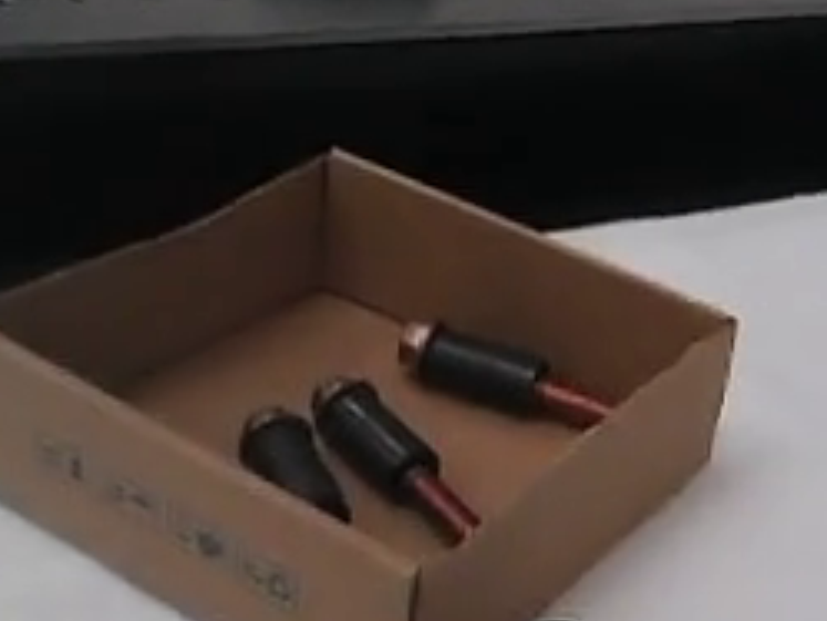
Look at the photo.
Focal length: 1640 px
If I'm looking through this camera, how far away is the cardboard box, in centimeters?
38
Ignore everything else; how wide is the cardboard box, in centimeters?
16
